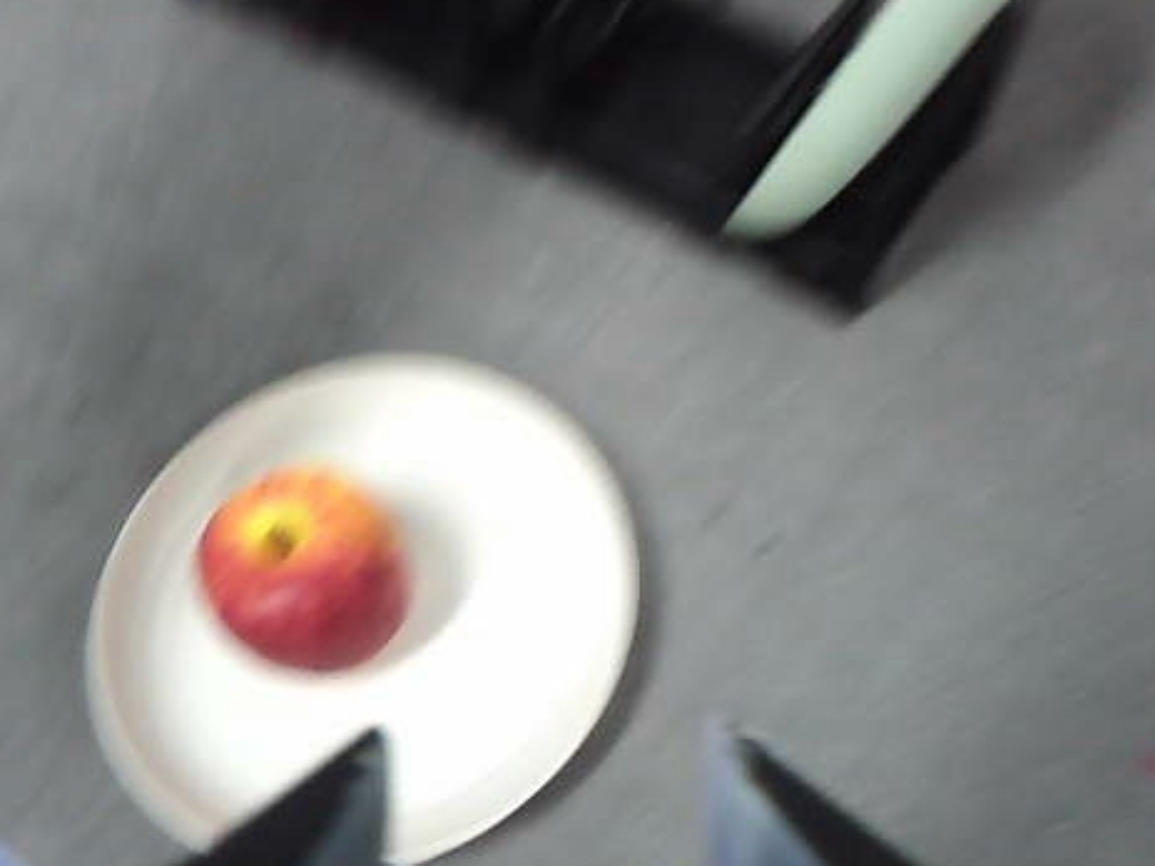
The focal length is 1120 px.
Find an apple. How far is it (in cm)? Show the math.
Pixel: (304, 568)
Edge pixels: (233, 496), (383, 645)
Size in pixels = √((383 - 233)² + (645 - 496)²) = 211 px
Actual size ≈ 7.5 cm
Distance from the camera = focal length × actual size / size in pixels = 1120 × 7.5 / 211 = 39.8 cm
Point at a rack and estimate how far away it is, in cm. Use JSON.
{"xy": [573, 53], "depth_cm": 51.1}
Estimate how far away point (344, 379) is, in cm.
47.1
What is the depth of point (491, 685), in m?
0.428
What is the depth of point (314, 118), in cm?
55.9
